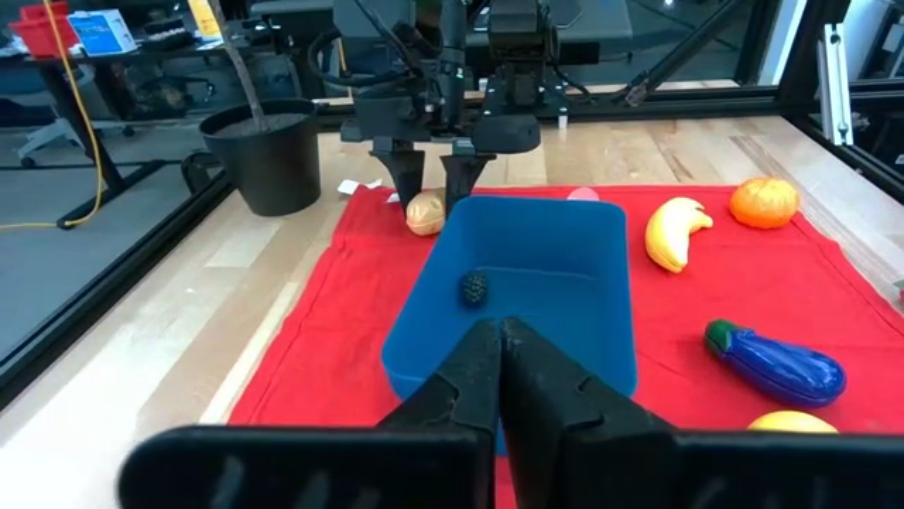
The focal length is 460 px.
you're the gripper. is the tan toy potato less than 50 centimetres from your fingertips? Return a boolean.

true

How far sideways must you move the gripper to be aligned with the dark teal tupperware (cm)? Say it as you would aloud.

right by six centimetres

how far is the dark teal tupperware in front of gripper along the direction its pointing
In cm, please. Say it as you would aloud.

twenty-four centimetres

